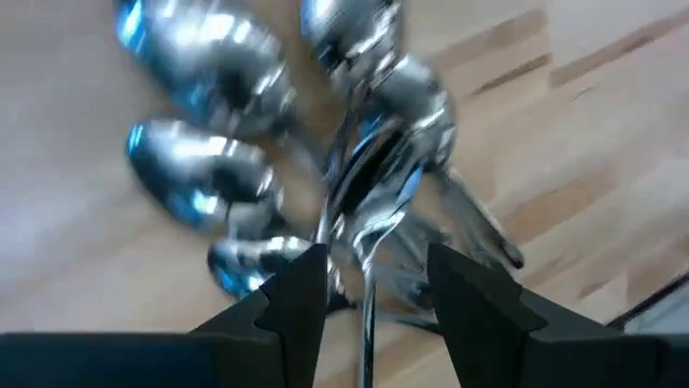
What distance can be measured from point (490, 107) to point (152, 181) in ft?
0.50

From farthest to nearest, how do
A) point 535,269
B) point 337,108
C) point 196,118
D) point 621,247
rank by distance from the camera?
point 621,247
point 535,269
point 337,108
point 196,118

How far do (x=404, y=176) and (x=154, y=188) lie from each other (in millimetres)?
98

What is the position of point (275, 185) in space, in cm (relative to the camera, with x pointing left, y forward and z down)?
(2.9, 14.0, -0.5)

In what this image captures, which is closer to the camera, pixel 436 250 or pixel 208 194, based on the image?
pixel 436 250

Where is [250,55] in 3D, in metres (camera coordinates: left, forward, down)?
(0.032, 0.115, -0.047)

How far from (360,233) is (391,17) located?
0.09m

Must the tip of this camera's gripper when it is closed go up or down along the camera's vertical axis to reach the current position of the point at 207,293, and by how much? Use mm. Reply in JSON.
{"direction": "down", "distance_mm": 24}

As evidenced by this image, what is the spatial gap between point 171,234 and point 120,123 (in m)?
0.05

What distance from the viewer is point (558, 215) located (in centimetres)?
22.1

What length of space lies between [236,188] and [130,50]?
56 mm

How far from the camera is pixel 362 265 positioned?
6.81 inches

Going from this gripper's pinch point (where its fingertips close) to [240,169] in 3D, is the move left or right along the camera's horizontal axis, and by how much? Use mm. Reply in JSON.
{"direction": "left", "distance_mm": 49}

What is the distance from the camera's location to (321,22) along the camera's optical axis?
12.2 centimetres

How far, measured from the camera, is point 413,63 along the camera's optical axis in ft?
0.47

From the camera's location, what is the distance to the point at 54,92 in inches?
4.31

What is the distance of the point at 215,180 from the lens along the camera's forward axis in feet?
0.41

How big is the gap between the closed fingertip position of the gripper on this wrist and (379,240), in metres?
0.06

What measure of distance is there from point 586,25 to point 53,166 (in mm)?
237

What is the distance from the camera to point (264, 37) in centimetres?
11.7

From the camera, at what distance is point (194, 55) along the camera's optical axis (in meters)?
0.11

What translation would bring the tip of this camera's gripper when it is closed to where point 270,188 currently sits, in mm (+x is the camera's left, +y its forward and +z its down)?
(40, 26, -23)

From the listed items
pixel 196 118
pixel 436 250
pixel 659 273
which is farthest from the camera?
pixel 659 273

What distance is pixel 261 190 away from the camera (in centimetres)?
13.3

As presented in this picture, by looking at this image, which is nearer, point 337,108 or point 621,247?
point 337,108

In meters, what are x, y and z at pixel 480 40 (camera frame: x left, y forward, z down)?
(-0.059, 0.154, -0.070)

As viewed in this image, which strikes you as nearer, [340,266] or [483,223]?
[340,266]
